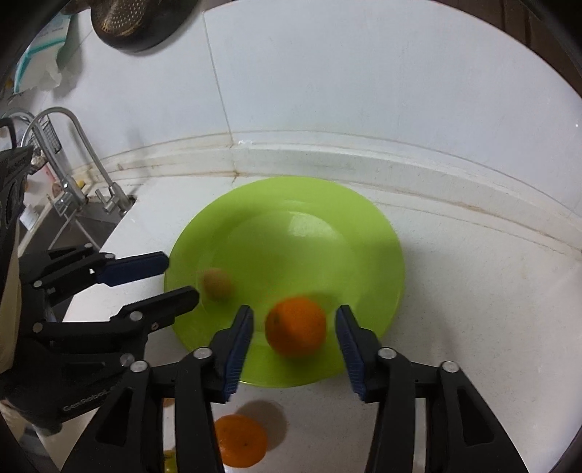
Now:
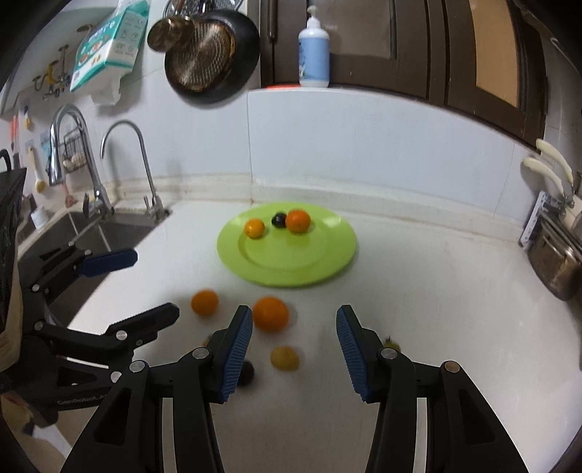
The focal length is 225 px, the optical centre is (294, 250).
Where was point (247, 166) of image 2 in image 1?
[222, 121]
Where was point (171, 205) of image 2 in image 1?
[138, 186]
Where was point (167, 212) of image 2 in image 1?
[133, 198]
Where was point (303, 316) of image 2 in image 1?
[295, 428]
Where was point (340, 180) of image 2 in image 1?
[375, 138]
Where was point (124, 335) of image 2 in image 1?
on the gripper
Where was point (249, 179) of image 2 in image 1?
[229, 141]
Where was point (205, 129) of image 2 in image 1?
[157, 81]
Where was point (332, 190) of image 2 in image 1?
[361, 154]
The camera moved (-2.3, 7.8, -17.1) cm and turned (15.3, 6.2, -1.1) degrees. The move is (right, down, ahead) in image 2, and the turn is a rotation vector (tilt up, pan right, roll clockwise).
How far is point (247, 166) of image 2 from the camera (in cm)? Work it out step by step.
Same point in image 1: (222, 121)
Lens distortion: too large to triangulate
Depth by eye ≈ 45.6 cm
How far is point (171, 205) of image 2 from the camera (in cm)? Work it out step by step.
Same point in image 1: (138, 186)
Lens distortion: too large to triangulate
Depth by eye ≈ 50.3 cm
